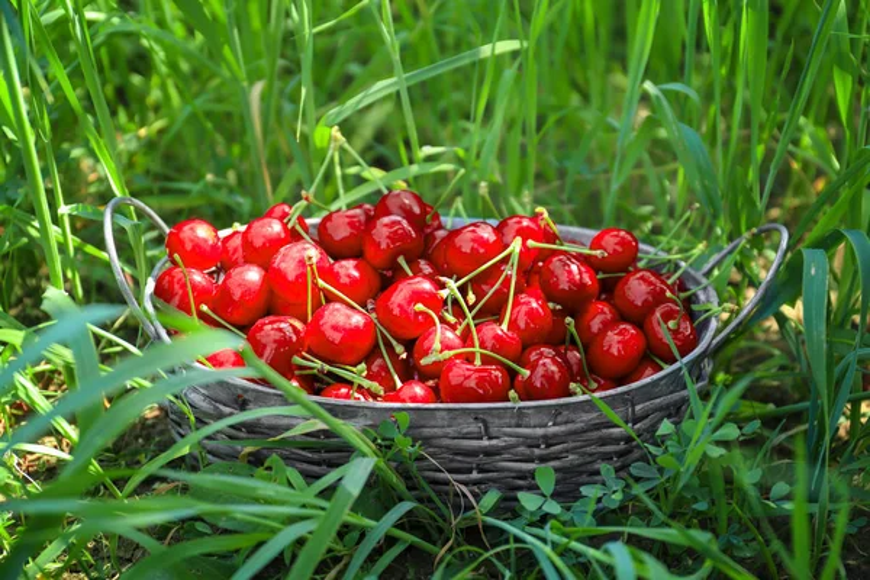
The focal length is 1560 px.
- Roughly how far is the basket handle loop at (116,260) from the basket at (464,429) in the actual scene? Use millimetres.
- Somewhere around 137 mm.
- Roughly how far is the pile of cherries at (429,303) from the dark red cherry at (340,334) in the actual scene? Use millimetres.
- Somewhere around 34 mm.
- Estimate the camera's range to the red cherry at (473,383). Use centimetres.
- 51 cm or so.
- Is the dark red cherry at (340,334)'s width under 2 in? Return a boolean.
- true
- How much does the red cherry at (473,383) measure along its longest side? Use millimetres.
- About 24 mm, I think.
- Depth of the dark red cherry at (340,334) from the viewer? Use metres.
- About 0.54 m.
